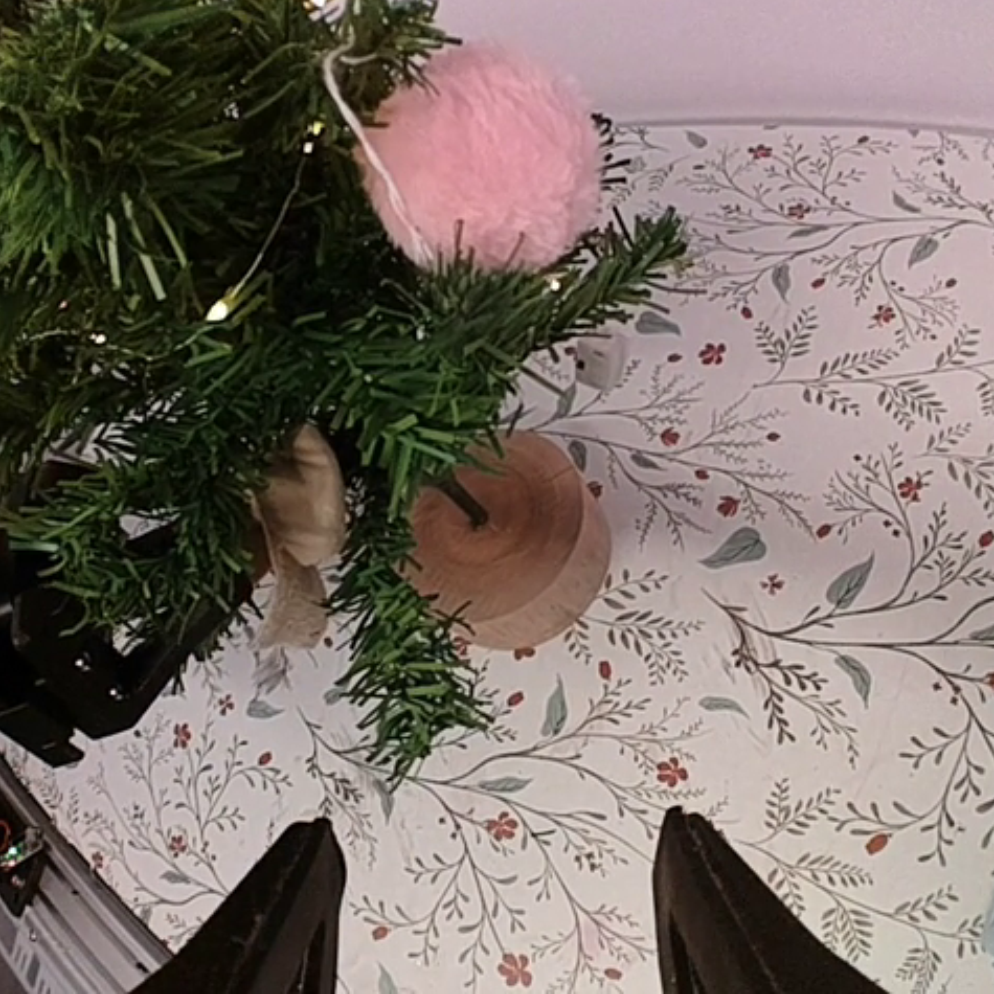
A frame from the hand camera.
camera frame: the location of the beige fleece bow-shaped ornament at pixel [302, 503] relative to the pink fluffy ball at pixel [488, 147], as left/right, up/down, forward/back distances? Answer in millimeters. Count left and up and forward as positive. Answer in JSON.
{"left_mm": 57, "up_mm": -77, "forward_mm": 76}
Which sideways direction is toward the tree at pixel [111, 176] for the gripper, left or right? Answer in JSON.
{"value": "left"}
In this wrist-camera image, is the tree at pixel [111, 176] closer to the camera than the beige fleece bow-shaped ornament at pixel [302, 503] or farther from it? Answer in JSON.
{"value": "closer"}
Moving the tree at pixel [111, 176] toward the beige fleece bow-shaped ornament at pixel [302, 503]: up or down, as seen in the picture? Answer in JSON.
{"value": "down"}
